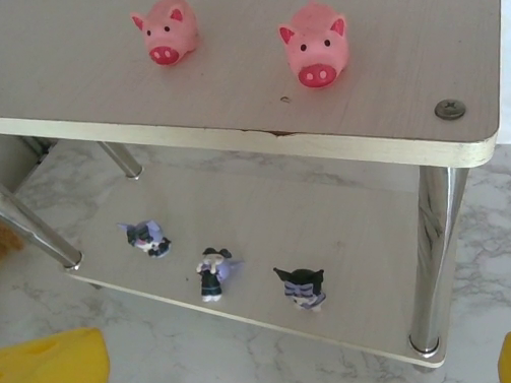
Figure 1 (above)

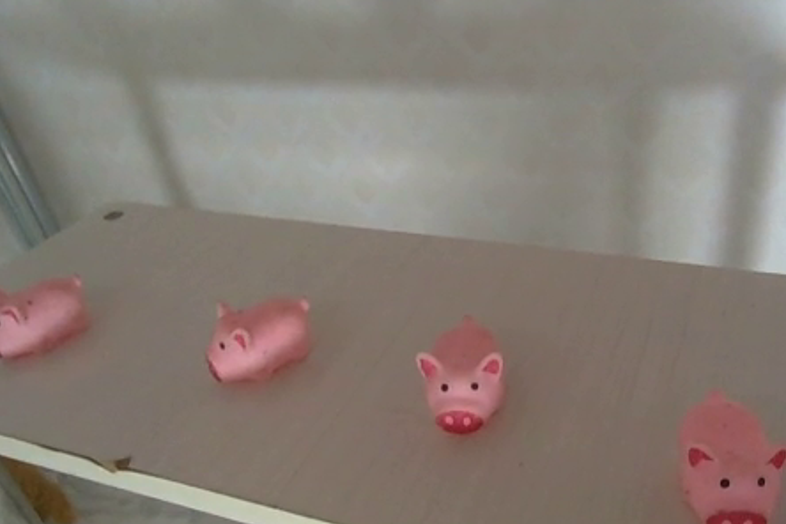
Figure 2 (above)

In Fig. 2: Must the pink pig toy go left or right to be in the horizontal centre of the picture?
left
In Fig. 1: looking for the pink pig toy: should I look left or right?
left
